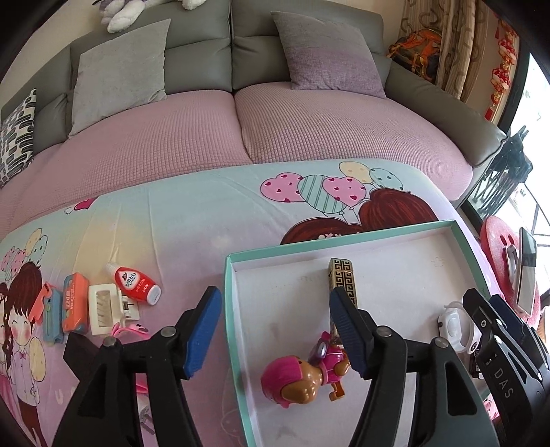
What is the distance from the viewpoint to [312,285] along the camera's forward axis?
0.623 feet

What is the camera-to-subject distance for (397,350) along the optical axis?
0.061 meters

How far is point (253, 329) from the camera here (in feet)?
0.547

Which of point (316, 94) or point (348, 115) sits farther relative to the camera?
point (316, 94)

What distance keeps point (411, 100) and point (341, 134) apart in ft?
2.079

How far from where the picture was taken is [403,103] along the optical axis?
65.6 centimetres

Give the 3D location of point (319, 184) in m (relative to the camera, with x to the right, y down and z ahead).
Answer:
(0.060, -0.071, 0.273)

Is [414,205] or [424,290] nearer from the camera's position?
[424,290]

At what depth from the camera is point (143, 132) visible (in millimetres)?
369

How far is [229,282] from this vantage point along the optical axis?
166 millimetres

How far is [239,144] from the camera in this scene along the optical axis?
39.1cm

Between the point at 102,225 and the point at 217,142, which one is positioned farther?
the point at 217,142

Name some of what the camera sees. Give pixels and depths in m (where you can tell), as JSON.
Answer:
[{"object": "orange box", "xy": [74, 306]}, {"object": "gold patterned box", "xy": [340, 275], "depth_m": 0.174}, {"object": "pink cover", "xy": [275, 131], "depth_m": 0.387}, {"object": "white holder", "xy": [103, 313], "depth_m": 0.140}, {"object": "red bottle", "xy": [136, 285], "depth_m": 0.165}, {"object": "pink razor", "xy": [131, 330], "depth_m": 0.134}]

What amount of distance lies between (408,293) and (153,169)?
40.8cm

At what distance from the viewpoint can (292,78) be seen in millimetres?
542

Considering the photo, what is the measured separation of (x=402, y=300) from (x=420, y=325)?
0.036m

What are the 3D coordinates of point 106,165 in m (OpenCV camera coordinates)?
(-0.337, -0.144, 0.307)

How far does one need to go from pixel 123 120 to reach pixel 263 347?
25.70 inches
